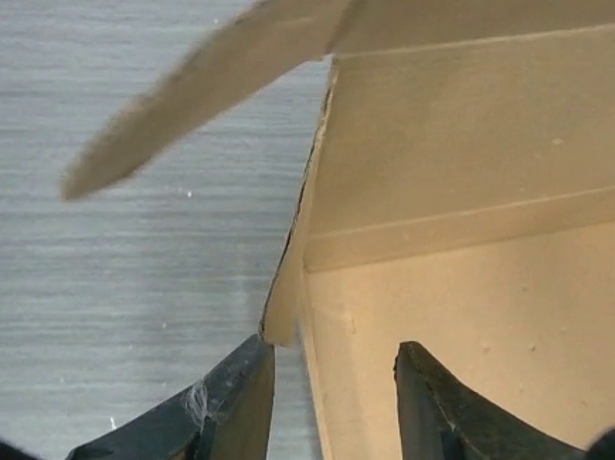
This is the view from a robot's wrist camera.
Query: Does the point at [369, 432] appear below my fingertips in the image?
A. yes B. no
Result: A. yes
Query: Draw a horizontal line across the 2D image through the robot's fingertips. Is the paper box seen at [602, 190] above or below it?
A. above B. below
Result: A. above
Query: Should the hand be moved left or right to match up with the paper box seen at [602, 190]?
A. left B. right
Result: B. right
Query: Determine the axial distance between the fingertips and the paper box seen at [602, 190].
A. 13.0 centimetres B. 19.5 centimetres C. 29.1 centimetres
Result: A. 13.0 centimetres
